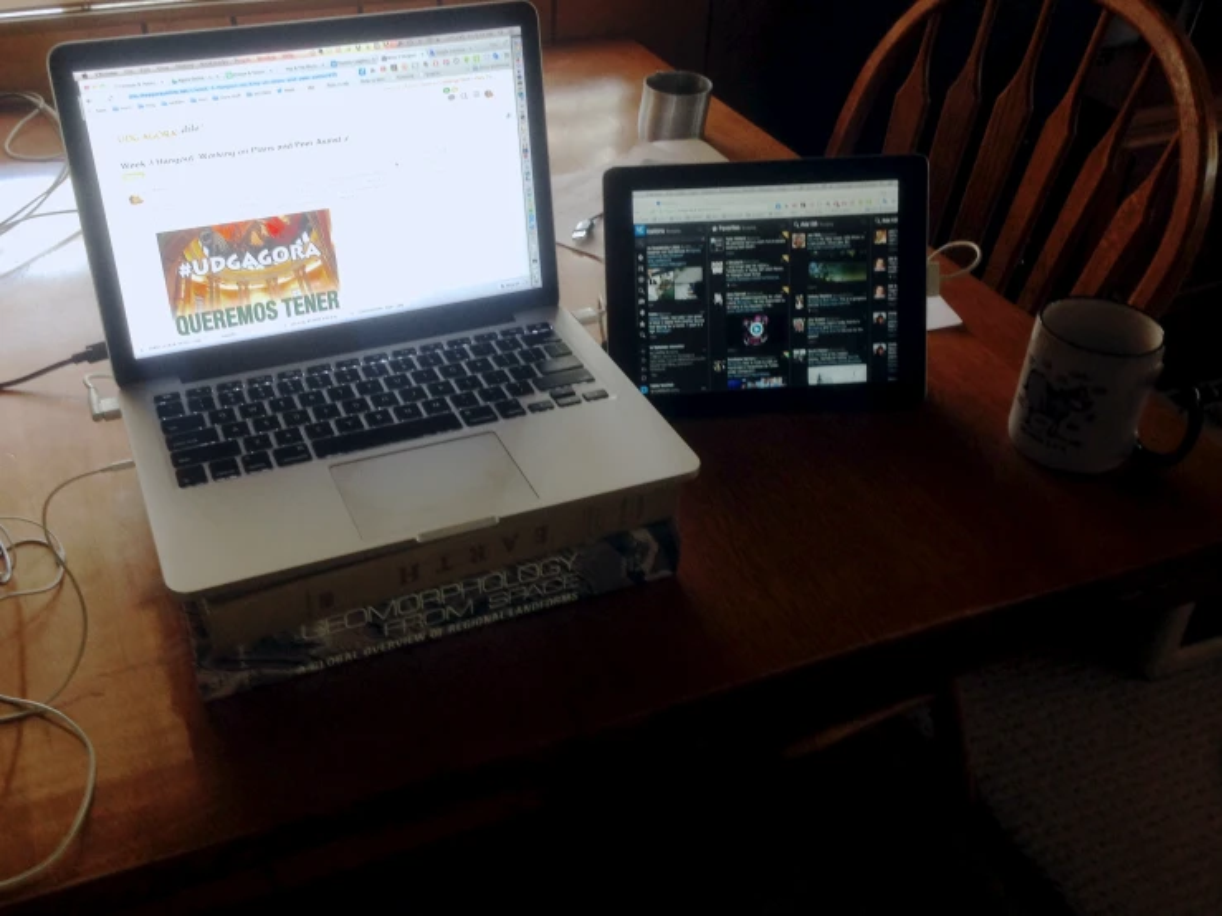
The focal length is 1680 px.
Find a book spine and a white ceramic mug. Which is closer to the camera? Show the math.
Book spine: pixel (435, 610), depth: about 98.3 cm
White ceramic mug: pixel (1092, 387), depth: about 108.1 cm
Depths: 98.3 < 108.1
Closer to the camera: book spine
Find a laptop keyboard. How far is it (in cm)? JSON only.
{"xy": [366, 400], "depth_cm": 106.7}
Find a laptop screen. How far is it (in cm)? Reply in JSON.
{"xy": [315, 186], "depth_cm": 108.6}
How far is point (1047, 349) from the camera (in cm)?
109.0
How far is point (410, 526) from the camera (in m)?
0.96
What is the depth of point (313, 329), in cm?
109.9
